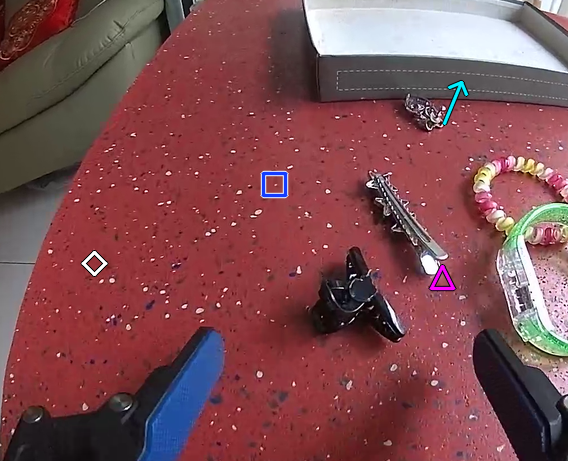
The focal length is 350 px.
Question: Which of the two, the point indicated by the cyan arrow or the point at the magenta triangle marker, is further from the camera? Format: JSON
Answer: {"estimate": "point indicated by the cyan arrow"}

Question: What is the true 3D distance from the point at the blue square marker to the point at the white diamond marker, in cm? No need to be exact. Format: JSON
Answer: {"estimate_cm": 11}

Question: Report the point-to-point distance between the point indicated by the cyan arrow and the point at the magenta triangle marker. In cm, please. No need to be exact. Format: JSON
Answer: {"estimate_cm": 15}

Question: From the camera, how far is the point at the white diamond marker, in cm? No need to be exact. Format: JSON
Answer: {"estimate_cm": 18}

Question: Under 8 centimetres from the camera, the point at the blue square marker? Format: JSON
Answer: {"estimate": false}

